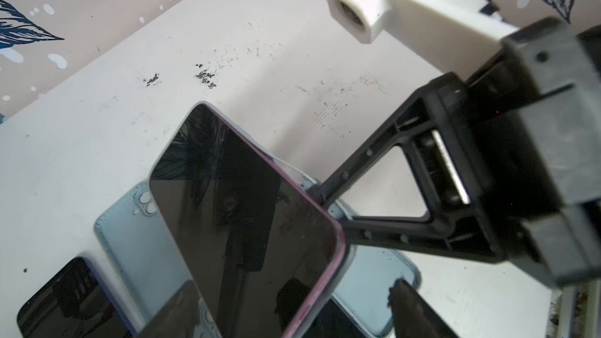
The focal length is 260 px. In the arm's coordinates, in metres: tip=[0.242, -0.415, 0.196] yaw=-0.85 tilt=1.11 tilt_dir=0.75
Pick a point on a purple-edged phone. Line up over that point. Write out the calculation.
Purple-edged phone: pixel (240, 230)
Where the gripper would land: (294, 303)
Error right in the picture: about -0.027 m
Error up in the picture: about 0.032 m
Picture right, in the arm's axes = (cos(yaw), sin(yaw)) = (cos(-0.85), sin(-0.85)) = (0.660, -0.751)
Picture up, in the arm's axes = (-sin(yaw), cos(yaw)) = (0.751, 0.660)
Move = error right * picture right + error up * picture up = -0.027 * (0.660, -0.751) + 0.032 * (0.751, 0.660) = (0.006, 0.041) m
Target = tip + move = (0.242, -0.415) + (0.006, 0.041) = (0.248, -0.374) m
Length of the move = sqrt(0.006^2 + 0.041^2) = 0.041 m
Lined up before the move (within 0.02 m)? 0.041 >= 0.02, so no
